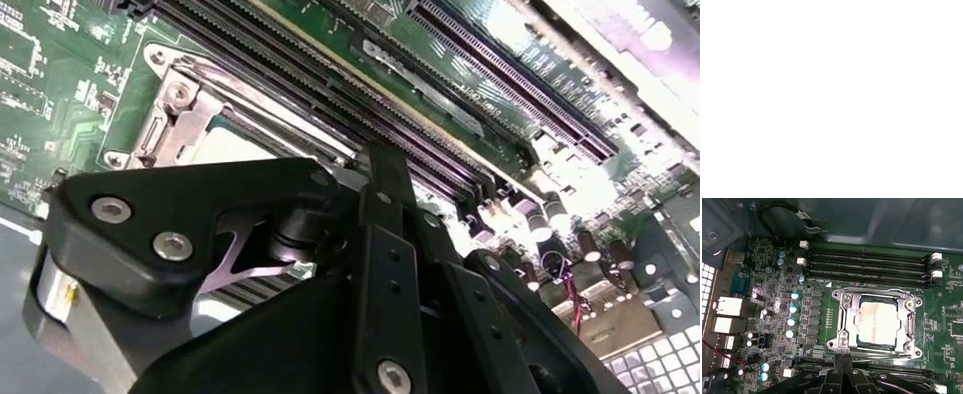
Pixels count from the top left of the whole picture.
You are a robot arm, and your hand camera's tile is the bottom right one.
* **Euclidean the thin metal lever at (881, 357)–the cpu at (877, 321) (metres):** 0.039
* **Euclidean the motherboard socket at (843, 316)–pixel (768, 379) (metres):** 0.104
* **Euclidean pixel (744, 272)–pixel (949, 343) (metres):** 0.245
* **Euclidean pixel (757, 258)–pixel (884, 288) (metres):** 0.155
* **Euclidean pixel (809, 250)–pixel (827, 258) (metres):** 0.022
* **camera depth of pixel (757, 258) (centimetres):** 19.3
